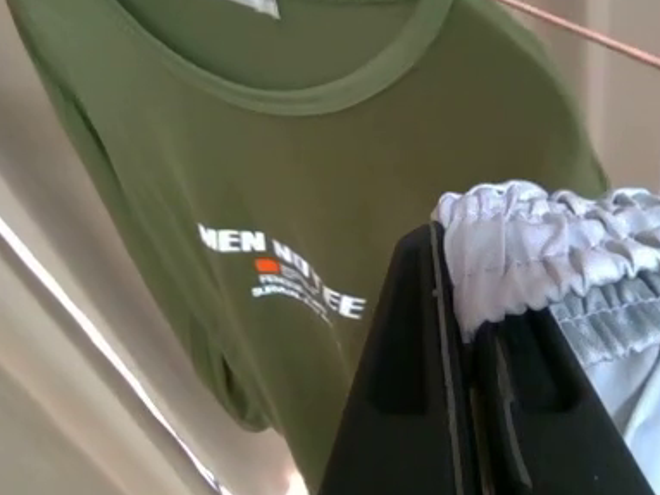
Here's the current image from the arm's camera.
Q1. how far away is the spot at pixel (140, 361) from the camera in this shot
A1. Roughly 0.702 metres from the viewpoint.

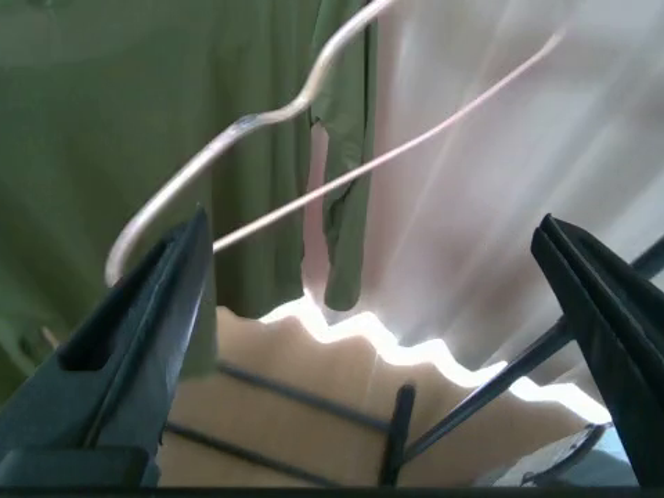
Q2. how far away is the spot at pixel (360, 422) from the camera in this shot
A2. Roughly 0.990 metres from the viewpoint.

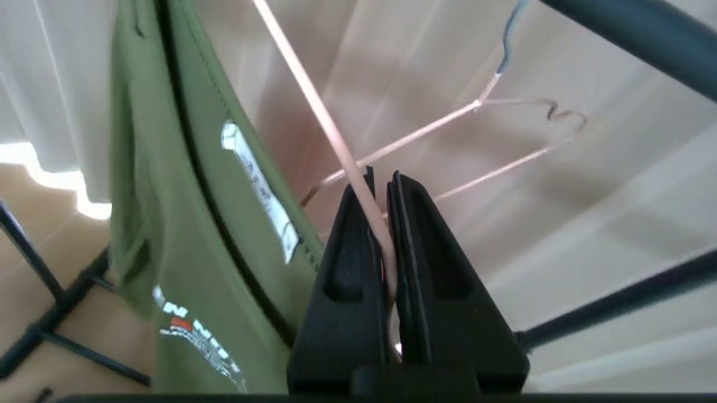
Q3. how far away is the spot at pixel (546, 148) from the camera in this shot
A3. Roughly 0.490 metres from the viewpoint.

